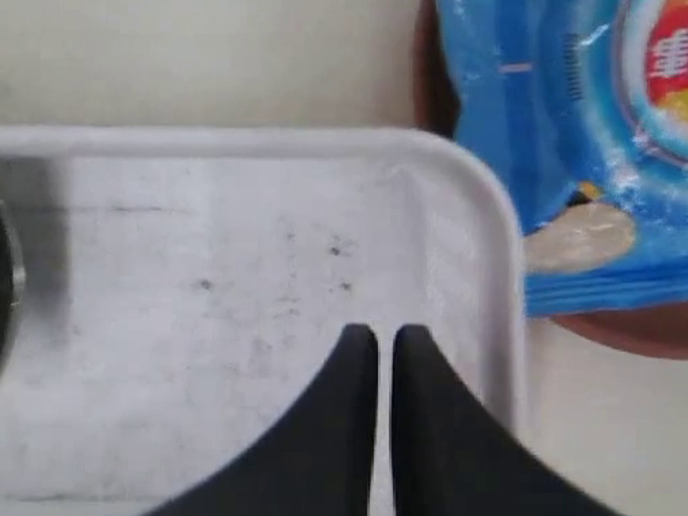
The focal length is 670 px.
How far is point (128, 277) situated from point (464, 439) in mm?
139

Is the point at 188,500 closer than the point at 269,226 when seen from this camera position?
Yes

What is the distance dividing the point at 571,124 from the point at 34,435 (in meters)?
0.176

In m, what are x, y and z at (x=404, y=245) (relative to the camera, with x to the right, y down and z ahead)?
(0.017, -0.004, 0.193)

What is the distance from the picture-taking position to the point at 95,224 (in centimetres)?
19.2

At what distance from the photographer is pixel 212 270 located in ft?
0.640

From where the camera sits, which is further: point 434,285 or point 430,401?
point 434,285

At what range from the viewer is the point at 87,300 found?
7.78 inches

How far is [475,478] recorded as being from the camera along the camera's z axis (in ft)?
0.234

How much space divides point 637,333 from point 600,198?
0.174 ft

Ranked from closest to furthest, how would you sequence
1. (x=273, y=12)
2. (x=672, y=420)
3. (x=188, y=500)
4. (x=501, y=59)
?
(x=188, y=500), (x=501, y=59), (x=273, y=12), (x=672, y=420)

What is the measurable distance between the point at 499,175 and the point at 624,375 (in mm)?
84

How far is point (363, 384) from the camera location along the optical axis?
94mm

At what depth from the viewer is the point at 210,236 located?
0.632 feet

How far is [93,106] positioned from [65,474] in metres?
0.111

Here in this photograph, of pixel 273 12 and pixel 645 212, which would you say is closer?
pixel 645 212

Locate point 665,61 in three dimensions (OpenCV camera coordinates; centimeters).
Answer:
(6.8, -4.2, 13.8)

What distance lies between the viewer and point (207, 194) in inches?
7.46

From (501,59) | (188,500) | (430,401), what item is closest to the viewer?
(188,500)

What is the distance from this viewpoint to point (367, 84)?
0.181m

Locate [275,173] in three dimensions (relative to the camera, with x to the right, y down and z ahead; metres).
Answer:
(-0.019, -0.024, 0.188)

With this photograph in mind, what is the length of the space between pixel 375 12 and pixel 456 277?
0.076 meters

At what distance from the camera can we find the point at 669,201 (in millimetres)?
152
